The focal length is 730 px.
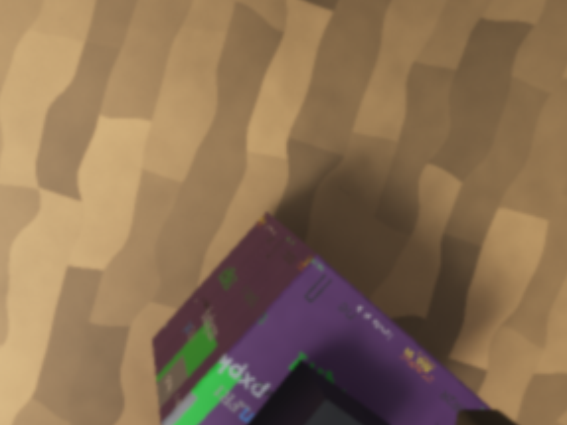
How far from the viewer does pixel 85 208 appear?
30.7cm

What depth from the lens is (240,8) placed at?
0.308 m

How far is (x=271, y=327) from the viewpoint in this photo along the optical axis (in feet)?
0.785

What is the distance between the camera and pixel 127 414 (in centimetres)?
32.6

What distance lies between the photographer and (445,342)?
351mm

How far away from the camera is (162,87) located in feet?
1.004

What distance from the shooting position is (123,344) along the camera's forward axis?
320 millimetres

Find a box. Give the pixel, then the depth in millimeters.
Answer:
(332, 335), 244 millimeters

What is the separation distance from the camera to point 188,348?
271 millimetres
